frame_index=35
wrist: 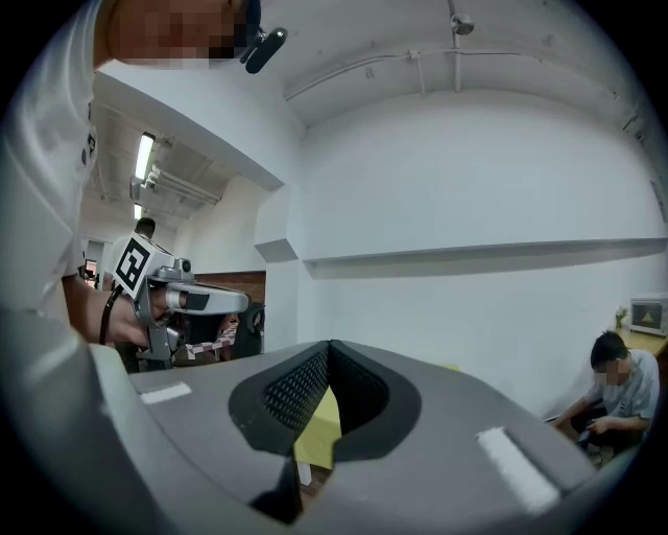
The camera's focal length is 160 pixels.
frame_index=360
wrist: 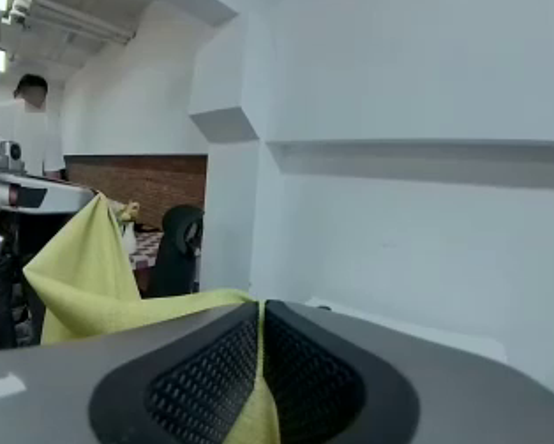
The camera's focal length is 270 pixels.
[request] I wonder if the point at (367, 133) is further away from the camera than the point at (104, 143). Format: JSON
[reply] {"answer": false}
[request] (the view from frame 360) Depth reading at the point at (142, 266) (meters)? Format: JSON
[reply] {"answer_m": 1.59}
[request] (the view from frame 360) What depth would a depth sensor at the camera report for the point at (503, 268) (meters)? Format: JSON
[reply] {"answer_m": 0.86}
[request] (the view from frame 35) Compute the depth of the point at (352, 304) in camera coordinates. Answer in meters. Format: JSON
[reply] {"answer_m": 1.20}
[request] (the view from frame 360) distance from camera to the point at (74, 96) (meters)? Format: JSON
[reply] {"answer_m": 4.18}
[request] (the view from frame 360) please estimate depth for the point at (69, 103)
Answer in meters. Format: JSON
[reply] {"answer_m": 4.46}
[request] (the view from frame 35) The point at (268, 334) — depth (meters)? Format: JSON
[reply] {"answer_m": 1.32}
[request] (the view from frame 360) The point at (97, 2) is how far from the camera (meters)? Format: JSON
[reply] {"answer_m": 2.15}
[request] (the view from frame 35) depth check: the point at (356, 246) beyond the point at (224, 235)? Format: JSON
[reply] {"answer": false}
